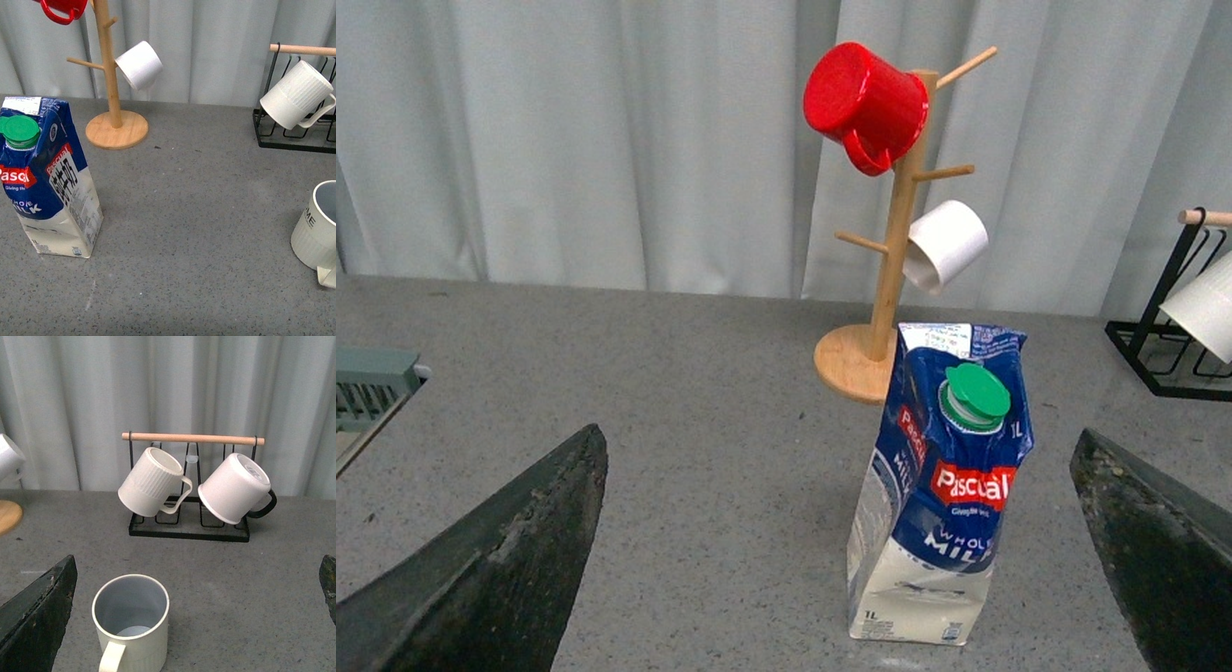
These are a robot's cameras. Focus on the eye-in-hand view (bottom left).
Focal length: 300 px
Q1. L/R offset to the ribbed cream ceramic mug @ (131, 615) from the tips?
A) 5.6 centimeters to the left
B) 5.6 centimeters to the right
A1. A)

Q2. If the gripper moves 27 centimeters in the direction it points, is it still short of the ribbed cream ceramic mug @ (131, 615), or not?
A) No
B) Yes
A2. A)

